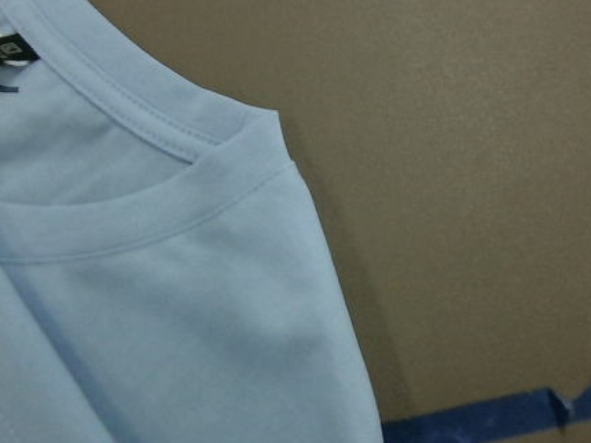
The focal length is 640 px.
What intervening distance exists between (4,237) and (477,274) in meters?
0.141

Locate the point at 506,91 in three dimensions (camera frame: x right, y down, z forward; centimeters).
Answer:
(6.5, -4.0, 19.1)

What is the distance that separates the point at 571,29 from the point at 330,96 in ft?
0.258

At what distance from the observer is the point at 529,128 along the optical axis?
18.6 centimetres

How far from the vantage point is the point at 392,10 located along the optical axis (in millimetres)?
207

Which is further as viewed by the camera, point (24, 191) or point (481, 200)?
point (24, 191)

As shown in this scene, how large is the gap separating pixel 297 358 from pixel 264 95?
83 millimetres

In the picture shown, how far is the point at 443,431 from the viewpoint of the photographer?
0.163 metres

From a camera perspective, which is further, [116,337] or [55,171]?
[55,171]

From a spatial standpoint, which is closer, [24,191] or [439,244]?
[439,244]

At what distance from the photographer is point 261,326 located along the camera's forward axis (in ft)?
0.581

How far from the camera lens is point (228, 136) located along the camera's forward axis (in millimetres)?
198

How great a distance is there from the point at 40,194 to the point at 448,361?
0.132 m

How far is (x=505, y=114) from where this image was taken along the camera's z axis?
18.9 cm

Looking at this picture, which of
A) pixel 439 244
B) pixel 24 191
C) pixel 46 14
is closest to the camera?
pixel 439 244

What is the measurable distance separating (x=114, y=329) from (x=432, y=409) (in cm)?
9.0

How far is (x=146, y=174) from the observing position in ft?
0.647

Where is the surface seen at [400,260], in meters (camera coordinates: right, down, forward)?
(0.030, 0.011, 0.179)

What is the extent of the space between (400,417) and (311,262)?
4.8 centimetres

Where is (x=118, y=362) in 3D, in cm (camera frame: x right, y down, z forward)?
(-4.9, 3.9, 17.9)

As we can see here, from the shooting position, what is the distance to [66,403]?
0.177 m

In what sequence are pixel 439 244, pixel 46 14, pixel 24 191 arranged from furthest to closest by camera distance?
pixel 46 14
pixel 24 191
pixel 439 244

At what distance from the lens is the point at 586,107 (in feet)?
0.612
